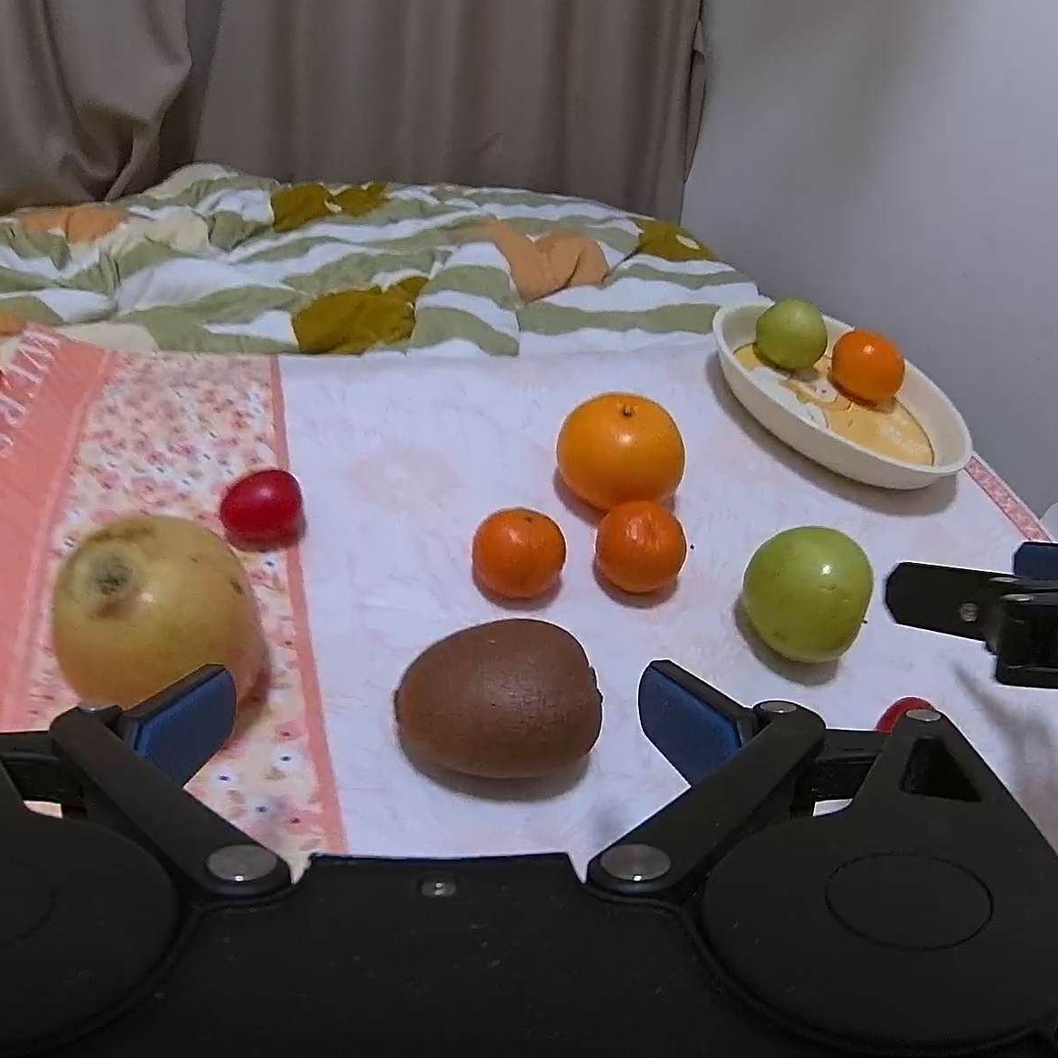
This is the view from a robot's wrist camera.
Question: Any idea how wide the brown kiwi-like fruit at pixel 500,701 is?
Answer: 6.3 cm

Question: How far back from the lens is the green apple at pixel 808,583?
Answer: 22.4 cm

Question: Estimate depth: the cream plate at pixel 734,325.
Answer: 42.1 cm

